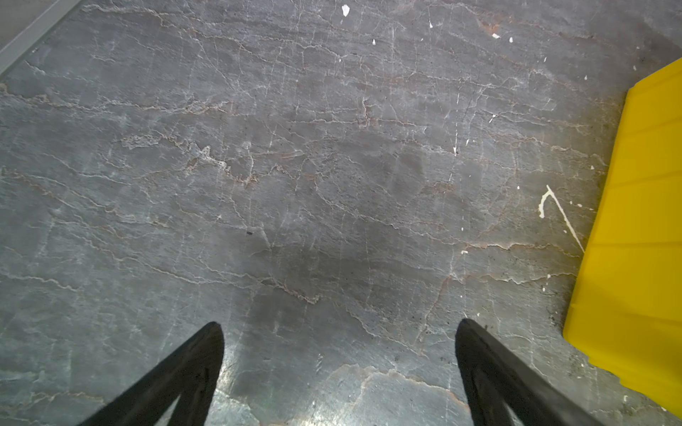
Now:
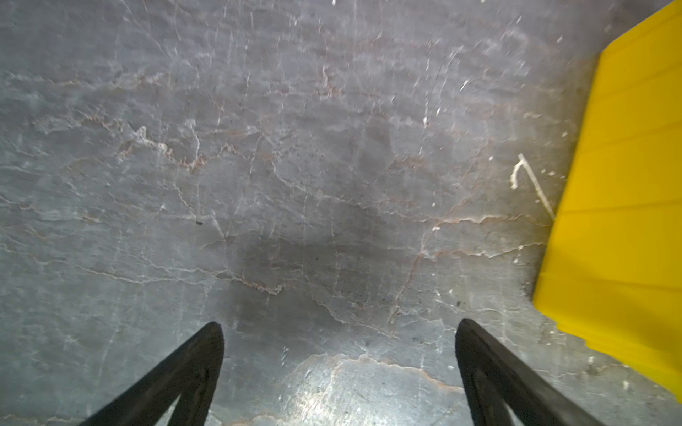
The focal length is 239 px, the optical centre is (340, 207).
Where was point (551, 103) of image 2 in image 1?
[578, 138]
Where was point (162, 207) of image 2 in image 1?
[219, 216]
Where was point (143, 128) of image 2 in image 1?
[207, 147]
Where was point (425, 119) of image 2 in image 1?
[455, 149]
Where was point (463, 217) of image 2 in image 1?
[491, 243]
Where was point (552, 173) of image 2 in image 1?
[580, 204]
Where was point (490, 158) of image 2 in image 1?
[518, 187]
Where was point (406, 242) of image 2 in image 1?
[436, 264]
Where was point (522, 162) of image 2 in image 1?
[549, 193]
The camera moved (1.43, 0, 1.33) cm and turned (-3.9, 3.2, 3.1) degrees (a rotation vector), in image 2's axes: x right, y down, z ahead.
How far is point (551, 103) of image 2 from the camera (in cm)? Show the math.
In image 1: (578, 138)
Lens distortion: small, but non-square pixels can throw off triangulation
Estimated depth ≈ 18.7 cm
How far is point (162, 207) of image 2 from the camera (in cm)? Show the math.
In image 1: (219, 216)
Lens distortion: small
Corrected for the turn = (219, 216) rotated by (3.9, -3.2, -3.1) degrees = (202, 207)
Shift in x = 202 − 162 = 40 px
Pixels from centre = 202 − 340 = -138 px
Depth = (focal length × move right − pixels from centre × move ahead) / shift = (239 × 1.43 − (-138) × 1.33) / 40 = (341.77 − (-183.54)) / 40 = 525.31 / 40 = 13.1 cm
